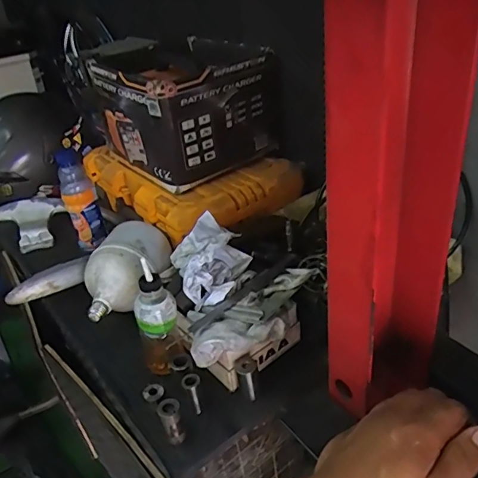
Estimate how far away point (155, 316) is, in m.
0.631
